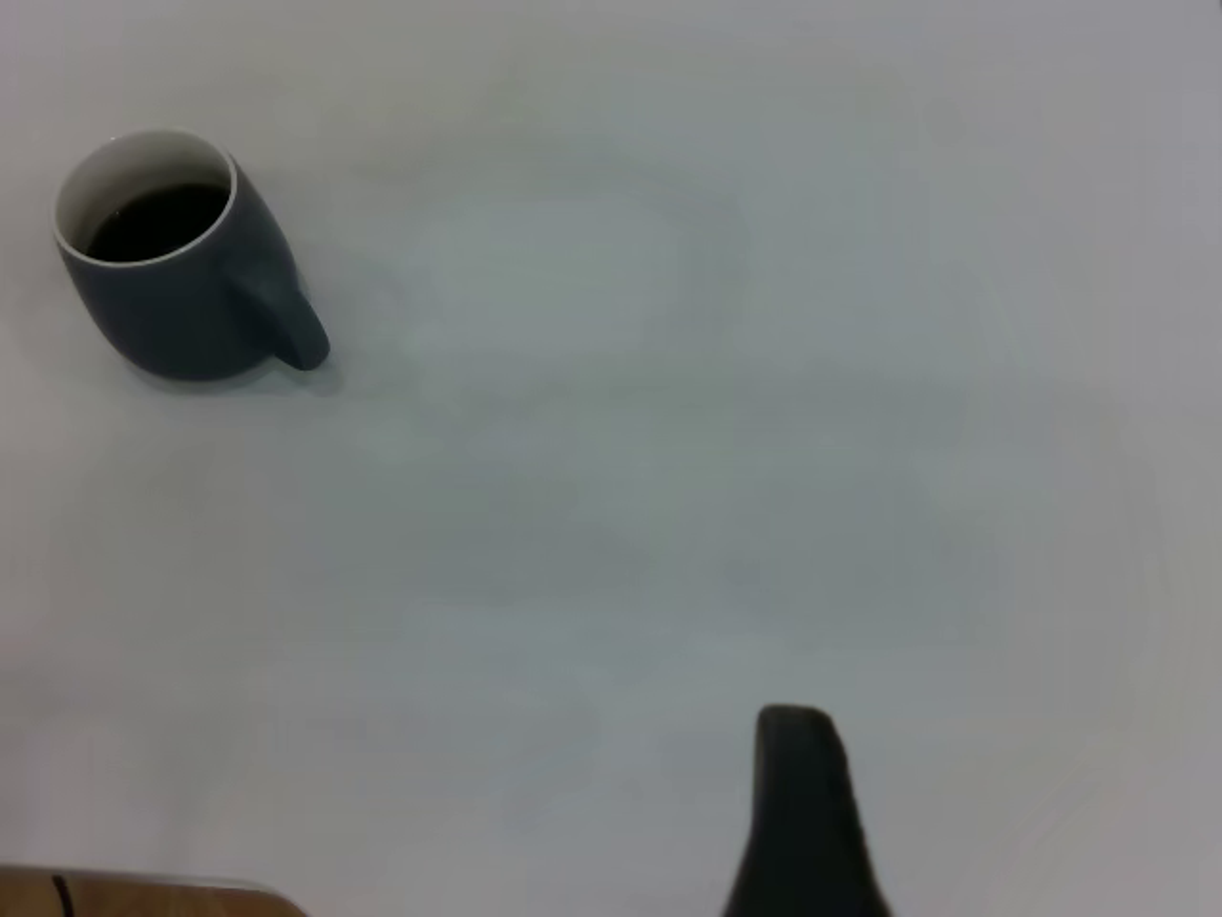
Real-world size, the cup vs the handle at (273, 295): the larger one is the cup.
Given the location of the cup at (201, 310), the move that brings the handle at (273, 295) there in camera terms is 0.030 m to the left, 0.008 m down and 0.006 m back.
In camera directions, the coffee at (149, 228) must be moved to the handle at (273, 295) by 0.063 m to the right, 0.034 m down and 0.024 m back.
